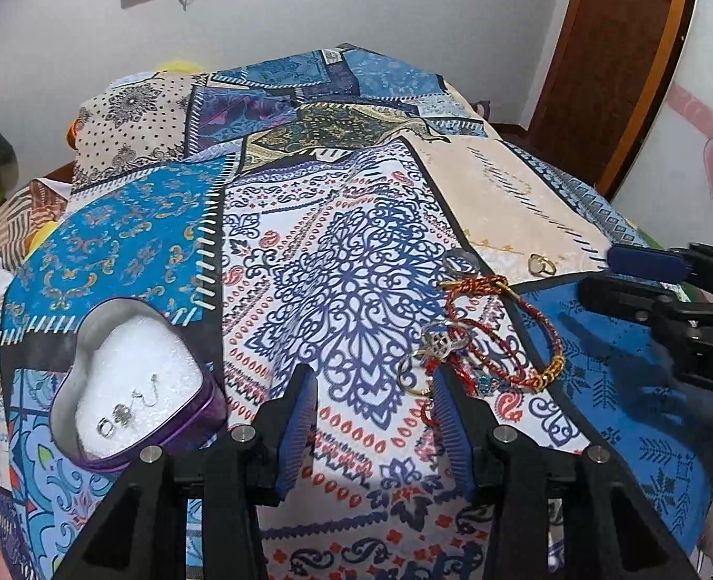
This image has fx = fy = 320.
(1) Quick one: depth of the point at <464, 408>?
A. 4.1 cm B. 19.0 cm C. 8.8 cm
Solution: C
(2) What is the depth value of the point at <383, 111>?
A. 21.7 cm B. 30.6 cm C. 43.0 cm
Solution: C
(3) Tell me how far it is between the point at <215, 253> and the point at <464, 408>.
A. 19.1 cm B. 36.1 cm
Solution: A
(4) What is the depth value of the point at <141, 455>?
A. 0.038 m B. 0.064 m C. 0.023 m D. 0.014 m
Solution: B
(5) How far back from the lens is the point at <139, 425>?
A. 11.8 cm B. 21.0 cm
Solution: A
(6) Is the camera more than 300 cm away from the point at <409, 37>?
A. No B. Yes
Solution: A
